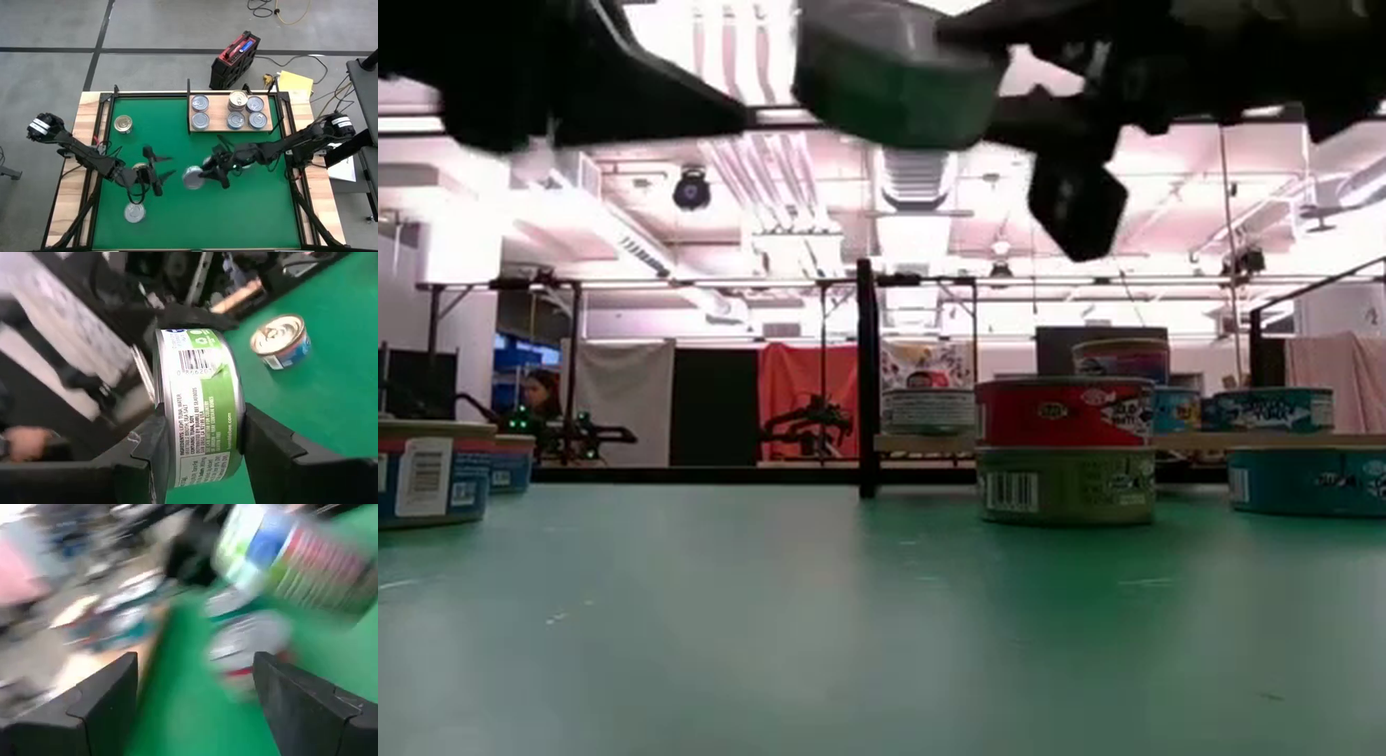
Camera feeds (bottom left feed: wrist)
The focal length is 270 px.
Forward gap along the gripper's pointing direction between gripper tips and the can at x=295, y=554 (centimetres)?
1.1 centimetres
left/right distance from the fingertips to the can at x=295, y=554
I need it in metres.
right by 0.038 metres
